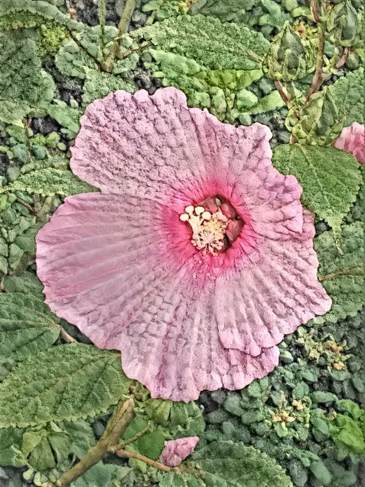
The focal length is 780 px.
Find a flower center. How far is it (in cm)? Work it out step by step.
Position in the image: (212, 225)
Edge pixels: (184, 208), (235, 239)
Apparent size = √((235 − 184)² + (239 − 208)²) = 60 px
True size ≈ 2.6 cm
Depth = focal length × true size ÷ apparent size = 780 × 2.6 ÷ 60 = 33.8 cm
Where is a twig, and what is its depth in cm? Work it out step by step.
Position in the image: (318, 67)
Edge pixels: (305, 104), (320, 23)
Apparent size = √((320 − 305)² + (104 − 23)²) = 82 px
True size ≈ 3.7 cm
Depth = focal length × true size ÷ apparent size = 780 × 3.7 ÷ 82 = 35.2 cm
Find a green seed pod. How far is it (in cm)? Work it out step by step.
Position in the image: (290, 55)
Edge pixels: (269, 77), (311, 32)
Apparent size = √((311 − 269)² + (77 − 32)²) = 62 px
True size ≈ 2.7 cm
Depth = focal length × true size ÷ apparent size = 780 × 2.7 ÷ 62 = 34.0 cm
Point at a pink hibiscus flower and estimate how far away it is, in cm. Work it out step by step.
Position in the image: (180, 247)
Edge pixels: (110, 94), (243, 386)
Apparent size = √((243 − 110)² + (386 − 94)²) = 321 px
True size ≈ 13.9 cm
Depth = focal length × true size ÷ apparent size = 780 × 13.9 ÷ 321 = 33.8 cm
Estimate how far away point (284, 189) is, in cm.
33.7
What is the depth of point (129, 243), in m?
0.337
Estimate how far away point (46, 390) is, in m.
0.338
